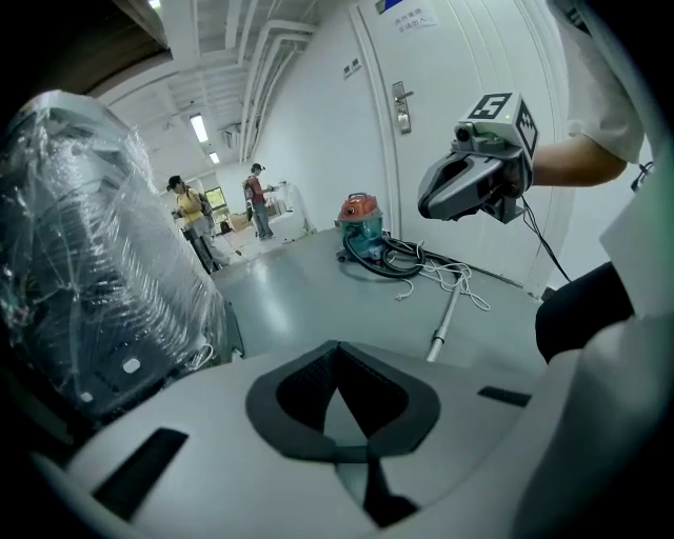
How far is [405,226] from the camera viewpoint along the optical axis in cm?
115.3

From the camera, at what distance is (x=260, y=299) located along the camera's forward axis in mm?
1001

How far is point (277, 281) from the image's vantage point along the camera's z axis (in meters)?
1.169

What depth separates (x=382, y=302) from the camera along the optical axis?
78.8 centimetres

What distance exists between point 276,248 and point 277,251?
0.256 ft

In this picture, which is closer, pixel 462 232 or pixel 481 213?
pixel 481 213

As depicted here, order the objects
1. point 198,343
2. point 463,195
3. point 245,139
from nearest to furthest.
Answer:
point 463,195 < point 198,343 < point 245,139

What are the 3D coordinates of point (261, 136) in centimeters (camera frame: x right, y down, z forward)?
(-183.0, -312.5, 299.7)

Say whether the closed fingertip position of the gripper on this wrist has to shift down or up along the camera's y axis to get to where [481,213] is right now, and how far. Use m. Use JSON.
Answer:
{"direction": "up", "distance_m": 0.336}

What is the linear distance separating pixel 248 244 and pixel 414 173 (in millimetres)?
3541

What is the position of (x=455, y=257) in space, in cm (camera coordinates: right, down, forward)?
(77.4, -5.3, 90.6)

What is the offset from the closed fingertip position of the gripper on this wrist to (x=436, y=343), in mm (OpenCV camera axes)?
(358, 237, 389)

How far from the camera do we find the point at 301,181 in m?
2.349

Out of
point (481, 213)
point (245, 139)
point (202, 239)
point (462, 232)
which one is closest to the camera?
point (481, 213)

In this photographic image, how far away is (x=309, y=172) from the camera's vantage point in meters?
2.025

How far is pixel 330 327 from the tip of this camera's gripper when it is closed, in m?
0.652

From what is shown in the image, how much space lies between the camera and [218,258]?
2.009 metres

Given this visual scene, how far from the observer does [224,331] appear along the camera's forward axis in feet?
1.754

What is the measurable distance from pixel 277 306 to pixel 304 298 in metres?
0.176

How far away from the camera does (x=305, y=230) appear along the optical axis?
9.462ft

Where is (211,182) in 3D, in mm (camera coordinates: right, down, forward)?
(-4641, -3050, 4542)

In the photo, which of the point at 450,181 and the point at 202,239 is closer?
the point at 450,181

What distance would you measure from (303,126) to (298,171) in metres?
0.721

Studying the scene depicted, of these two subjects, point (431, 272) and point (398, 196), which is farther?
point (398, 196)

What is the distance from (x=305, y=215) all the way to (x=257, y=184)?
131.5 centimetres

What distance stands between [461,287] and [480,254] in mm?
262

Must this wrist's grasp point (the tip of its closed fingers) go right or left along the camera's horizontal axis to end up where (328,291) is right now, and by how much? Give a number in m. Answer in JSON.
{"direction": "left", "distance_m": 0.066}
